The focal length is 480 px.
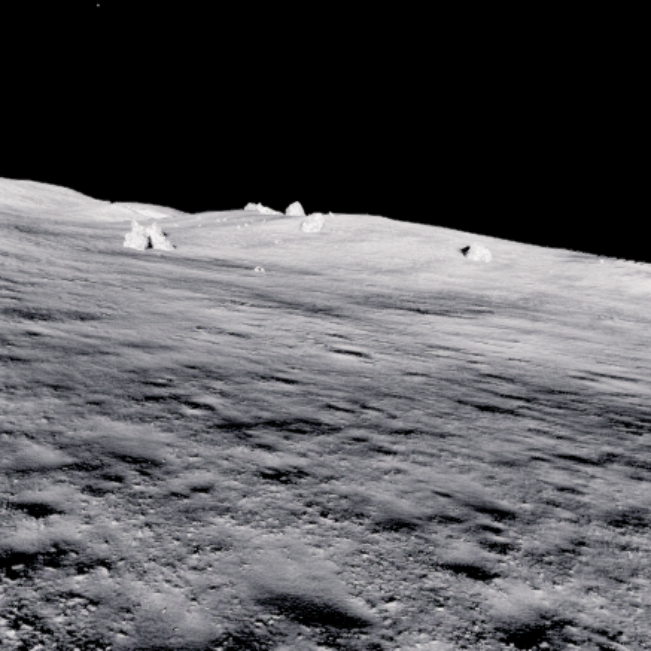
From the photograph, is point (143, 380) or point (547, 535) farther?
point (143, 380)

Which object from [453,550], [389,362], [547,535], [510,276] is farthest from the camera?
[510,276]

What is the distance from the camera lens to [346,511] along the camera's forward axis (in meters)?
7.31

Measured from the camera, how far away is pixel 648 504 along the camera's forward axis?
9.58 m

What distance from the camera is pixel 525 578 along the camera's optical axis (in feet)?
21.4

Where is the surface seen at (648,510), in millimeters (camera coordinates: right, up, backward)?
(5765, -3364, -9316)

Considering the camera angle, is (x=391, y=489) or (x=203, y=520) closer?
(x=203, y=520)

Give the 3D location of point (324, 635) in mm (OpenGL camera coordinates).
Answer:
(-35, -3200, -4851)

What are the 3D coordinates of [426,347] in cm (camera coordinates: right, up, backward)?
(443, -105, -2225)

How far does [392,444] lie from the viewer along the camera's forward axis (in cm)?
1033

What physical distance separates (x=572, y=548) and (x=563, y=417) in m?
7.76

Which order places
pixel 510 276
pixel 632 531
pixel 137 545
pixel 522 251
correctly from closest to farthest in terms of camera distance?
pixel 137 545
pixel 632 531
pixel 510 276
pixel 522 251

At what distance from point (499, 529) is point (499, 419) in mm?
6118

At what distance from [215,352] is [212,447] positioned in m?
7.45

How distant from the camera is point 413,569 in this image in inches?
245

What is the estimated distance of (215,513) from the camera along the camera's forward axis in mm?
6601

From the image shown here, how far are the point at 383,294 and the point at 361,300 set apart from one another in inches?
237

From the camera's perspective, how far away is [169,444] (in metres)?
8.45

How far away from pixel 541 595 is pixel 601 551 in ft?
6.25

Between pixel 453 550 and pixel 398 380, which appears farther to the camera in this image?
pixel 398 380

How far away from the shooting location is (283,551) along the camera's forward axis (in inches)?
238

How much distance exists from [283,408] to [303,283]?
31011mm

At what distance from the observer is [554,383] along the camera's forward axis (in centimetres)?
1907
